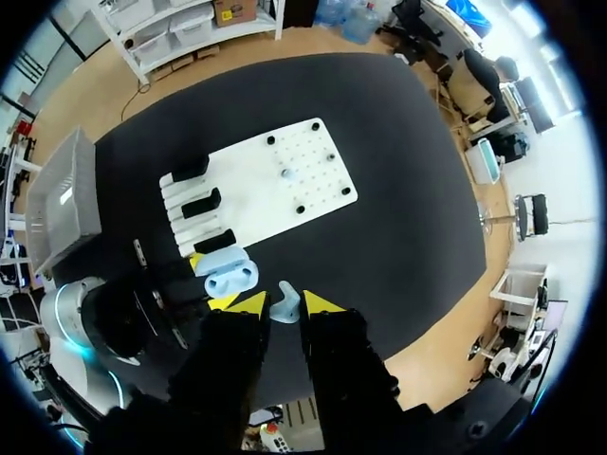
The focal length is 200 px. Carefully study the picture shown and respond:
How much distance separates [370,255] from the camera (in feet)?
1.043

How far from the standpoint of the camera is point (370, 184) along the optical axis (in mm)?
324

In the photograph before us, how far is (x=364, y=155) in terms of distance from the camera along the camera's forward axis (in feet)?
1.070

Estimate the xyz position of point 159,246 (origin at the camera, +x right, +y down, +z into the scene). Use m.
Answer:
(-0.218, 0.043, 0.279)

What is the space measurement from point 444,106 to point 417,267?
1.593 m

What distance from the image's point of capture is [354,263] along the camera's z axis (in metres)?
0.314

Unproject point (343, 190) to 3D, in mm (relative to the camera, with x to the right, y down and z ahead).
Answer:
(81, -49, 305)

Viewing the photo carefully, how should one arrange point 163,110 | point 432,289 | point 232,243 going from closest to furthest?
point 232,243 → point 163,110 → point 432,289

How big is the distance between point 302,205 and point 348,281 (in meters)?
0.146

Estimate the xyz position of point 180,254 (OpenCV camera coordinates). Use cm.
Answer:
(-17.6, 5.3, 28.2)

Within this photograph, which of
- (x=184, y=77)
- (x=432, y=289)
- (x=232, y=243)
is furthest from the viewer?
(x=184, y=77)

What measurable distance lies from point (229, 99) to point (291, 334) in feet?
1.400

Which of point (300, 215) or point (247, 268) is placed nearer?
point (247, 268)

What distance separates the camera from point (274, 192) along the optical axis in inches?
11.78

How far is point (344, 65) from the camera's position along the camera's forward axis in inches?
13.29

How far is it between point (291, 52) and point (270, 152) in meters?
1.459

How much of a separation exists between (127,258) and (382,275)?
18.11 inches

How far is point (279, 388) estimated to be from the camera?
285 millimetres

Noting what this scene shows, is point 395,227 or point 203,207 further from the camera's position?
point 395,227

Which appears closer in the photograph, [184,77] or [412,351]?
[412,351]

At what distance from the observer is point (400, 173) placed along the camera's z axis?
1.096ft

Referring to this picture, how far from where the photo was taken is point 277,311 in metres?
0.098

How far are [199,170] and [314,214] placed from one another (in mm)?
185
